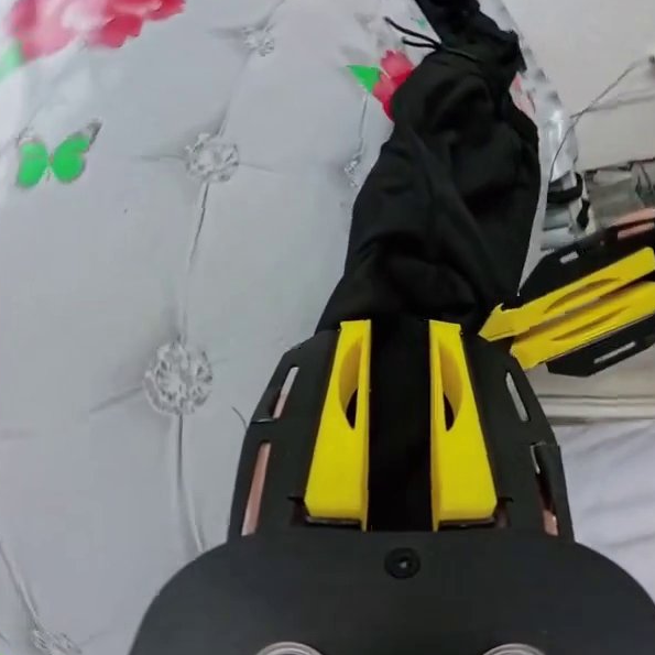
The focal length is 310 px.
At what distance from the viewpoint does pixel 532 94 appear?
2.240 feet

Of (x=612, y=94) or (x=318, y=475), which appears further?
(x=612, y=94)

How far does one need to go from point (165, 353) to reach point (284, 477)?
0.102m

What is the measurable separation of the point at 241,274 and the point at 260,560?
14.2 centimetres

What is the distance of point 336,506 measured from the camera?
0.062 meters

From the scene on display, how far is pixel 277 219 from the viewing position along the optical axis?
0.596 feet

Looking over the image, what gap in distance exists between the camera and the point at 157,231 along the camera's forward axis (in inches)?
5.62

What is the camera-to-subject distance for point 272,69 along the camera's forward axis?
0.180 m

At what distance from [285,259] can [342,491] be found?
0.475ft

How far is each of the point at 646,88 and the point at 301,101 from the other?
118.2cm

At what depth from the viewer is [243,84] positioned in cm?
16.8

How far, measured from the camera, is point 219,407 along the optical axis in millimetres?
157

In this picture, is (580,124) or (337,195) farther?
(580,124)

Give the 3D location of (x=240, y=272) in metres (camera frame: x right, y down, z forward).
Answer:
(-0.048, -0.029, 0.168)

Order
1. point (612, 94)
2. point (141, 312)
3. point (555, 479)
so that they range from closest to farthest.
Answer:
point (555, 479)
point (141, 312)
point (612, 94)

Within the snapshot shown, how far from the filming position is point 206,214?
6.16 inches

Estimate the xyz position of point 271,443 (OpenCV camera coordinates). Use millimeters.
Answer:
(-16, 30, 79)

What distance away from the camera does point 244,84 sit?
0.168 meters

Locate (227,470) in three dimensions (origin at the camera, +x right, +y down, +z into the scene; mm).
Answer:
(-56, 74, 155)

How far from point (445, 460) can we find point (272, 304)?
0.135 metres

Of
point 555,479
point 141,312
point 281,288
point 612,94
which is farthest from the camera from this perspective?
point 612,94

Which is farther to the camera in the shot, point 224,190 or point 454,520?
point 224,190

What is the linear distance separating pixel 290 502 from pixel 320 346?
0.179 feet
